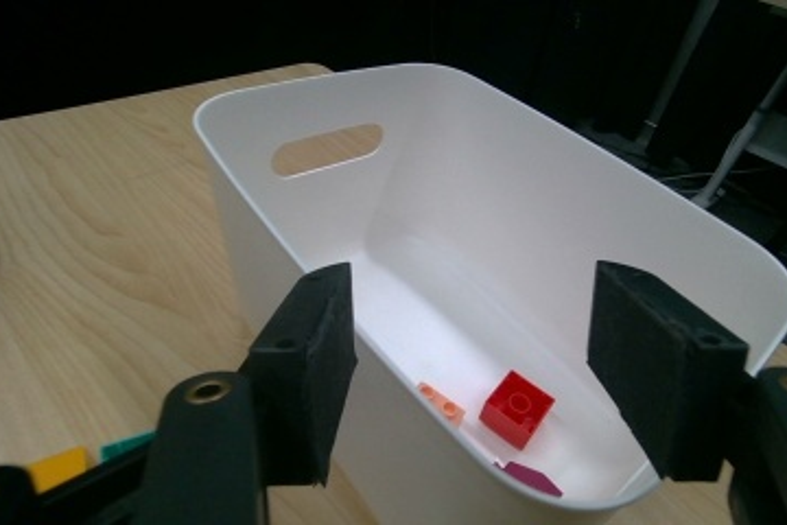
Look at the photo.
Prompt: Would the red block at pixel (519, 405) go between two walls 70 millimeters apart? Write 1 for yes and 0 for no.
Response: 1

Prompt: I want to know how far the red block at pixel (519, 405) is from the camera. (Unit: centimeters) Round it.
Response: Roughly 29 centimeters.

